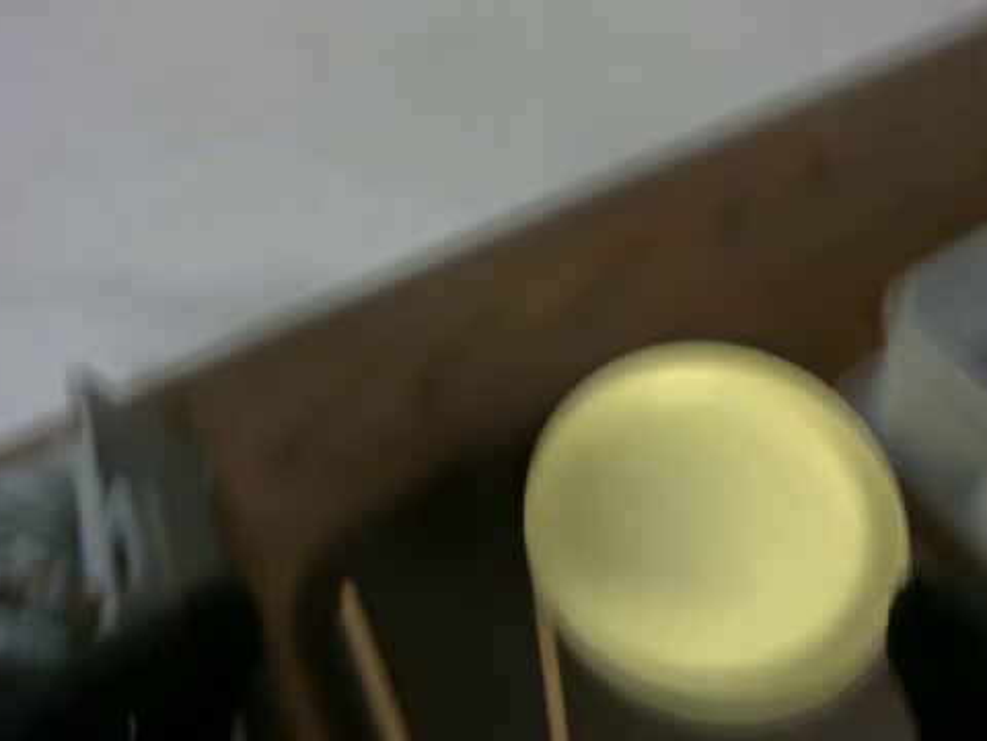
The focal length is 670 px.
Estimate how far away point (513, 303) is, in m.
0.44
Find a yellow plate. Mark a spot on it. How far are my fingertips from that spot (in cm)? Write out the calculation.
Where the fingertips would meet: pixel (557, 608), depth ~ 9.5 cm
Yellow plate: pixel (716, 523), depth ~ 34.3 cm
Ahead = object depth - fingertip depth = 34.3 - 9.5 = 24.8 cm
Right of the fingertips ~ 7.9 cm
Down from the fingertips ~ 4.4 cm
Straight-line distance = sqrt(ahead**2 + right**2 + down**2) = sqrt(24.8**2 + 7.9**2 + 4.4**2) = 26.4 cm
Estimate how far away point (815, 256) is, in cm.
45.4
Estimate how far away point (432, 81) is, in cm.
37.8
